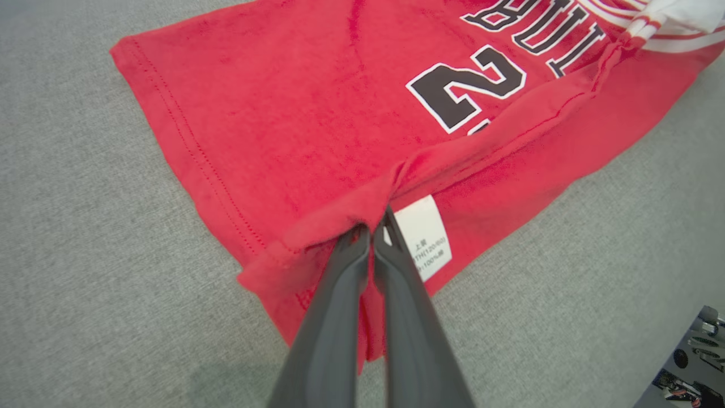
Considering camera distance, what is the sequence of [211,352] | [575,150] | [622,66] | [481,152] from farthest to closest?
1. [622,66]
2. [575,150]
3. [481,152]
4. [211,352]

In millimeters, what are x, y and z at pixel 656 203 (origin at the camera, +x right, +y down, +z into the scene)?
(205, 7, 182)

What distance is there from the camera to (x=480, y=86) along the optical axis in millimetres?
181

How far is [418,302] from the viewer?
0.07 meters

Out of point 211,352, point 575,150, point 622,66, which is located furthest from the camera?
point 622,66

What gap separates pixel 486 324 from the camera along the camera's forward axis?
14.5cm

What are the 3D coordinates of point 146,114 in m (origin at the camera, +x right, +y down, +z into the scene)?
(-0.125, -0.046, 0.156)

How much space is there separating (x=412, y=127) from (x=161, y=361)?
17.7 cm

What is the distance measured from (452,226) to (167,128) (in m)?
0.17

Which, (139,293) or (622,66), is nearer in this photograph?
(139,293)

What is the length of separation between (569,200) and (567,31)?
127mm

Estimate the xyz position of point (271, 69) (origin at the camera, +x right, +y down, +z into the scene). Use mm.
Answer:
(-58, -79, 174)

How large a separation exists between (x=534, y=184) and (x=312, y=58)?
161 millimetres

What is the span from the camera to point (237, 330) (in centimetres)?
12.9

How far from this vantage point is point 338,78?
17.6 cm

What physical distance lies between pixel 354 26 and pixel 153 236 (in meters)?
0.18

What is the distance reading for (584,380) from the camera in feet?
0.49

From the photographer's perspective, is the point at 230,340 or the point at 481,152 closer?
the point at 230,340

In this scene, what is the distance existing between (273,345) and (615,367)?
196mm

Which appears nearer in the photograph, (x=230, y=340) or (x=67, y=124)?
(x=230, y=340)

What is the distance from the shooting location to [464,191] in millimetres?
154

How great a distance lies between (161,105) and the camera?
0.16 meters

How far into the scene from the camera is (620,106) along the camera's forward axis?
7.70 inches
